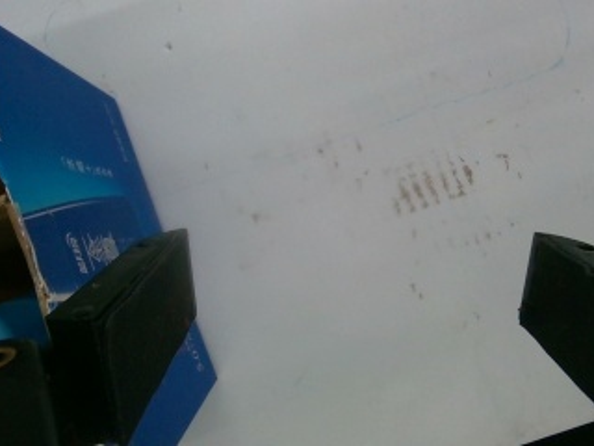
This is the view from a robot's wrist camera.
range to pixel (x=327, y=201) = 333 millimetres.
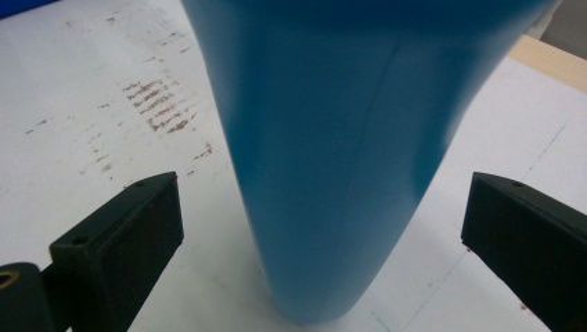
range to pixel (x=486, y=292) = 156 millimetres.
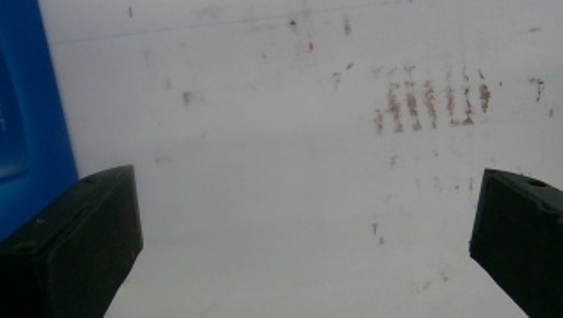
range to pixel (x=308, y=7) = 221 millimetres.
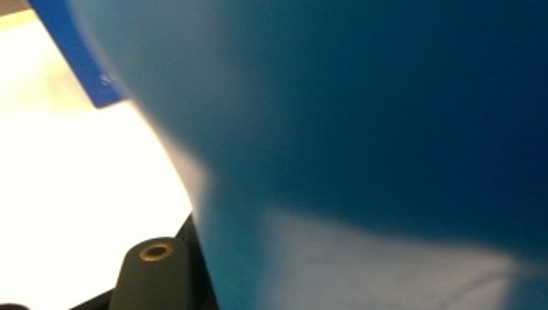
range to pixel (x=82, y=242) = 301 millimetres.
